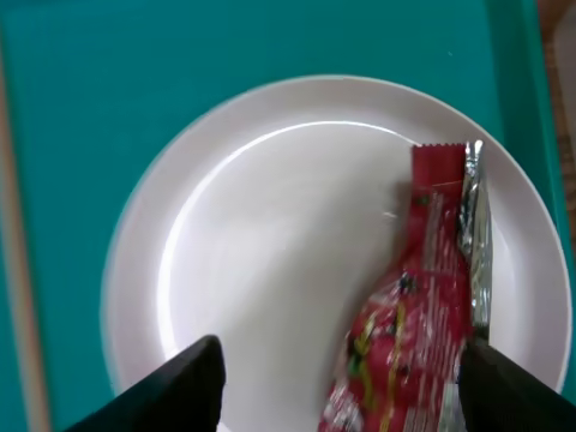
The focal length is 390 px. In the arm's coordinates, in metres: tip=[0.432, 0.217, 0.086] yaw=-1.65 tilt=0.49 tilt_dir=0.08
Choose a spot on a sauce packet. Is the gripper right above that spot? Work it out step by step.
Sauce packet: pixel (421, 301)
Spot straight below the gripper: (355, 302)
Error right in the picture ≈ 0.027 m
Error up in the picture ≈ 0.004 m
Picture right, in the arm's axes = (cos(yaw), sin(yaw)) = (cos(-1.65), sin(-1.65)) = (-0.079, -0.997)
Picture up, in the arm's axes = (-sin(yaw), cos(yaw)) = (0.997, -0.079)
Move = error right * picture right + error up * picture up = 0.027 * (-0.079, -0.997) + 0.004 * (0.997, -0.079) = (0.002, -0.027) m
New position = tip + move = (0.432, 0.217) + (0.002, -0.027) = (0.434, 0.190) m
Distance to move = sqrt(0.002^2 + (-0.027)^2) = 0.027 m
Lined up (within 0.02 m)? 0.027 >= 0.02, so no
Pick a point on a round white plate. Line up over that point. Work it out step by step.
Round white plate: pixel (273, 241)
Spot straight below the gripper: (355, 302)
Error right in the picture ≈ -0.038 m
Error up in the picture ≈ 0.027 m
Picture right, in the arm's axes = (cos(yaw), sin(yaw)) = (cos(-1.65), sin(-1.65)) = (-0.079, -0.997)
Picture up, in the arm's axes = (-sin(yaw), cos(yaw)) = (0.997, -0.079)
Move = error right * picture right + error up * picture up = -0.038 * (-0.079, -0.997) + 0.027 * (0.997, -0.079) = (0.030, 0.036) m
New position = tip + move = (0.432, 0.217) + (0.030, 0.036) = (0.462, 0.253) m
Distance to move = sqrt(0.030^2 + 0.036^2) = 0.047 m
Lined up before moving (within 0.02 m)? 0.047 >= 0.02, so no
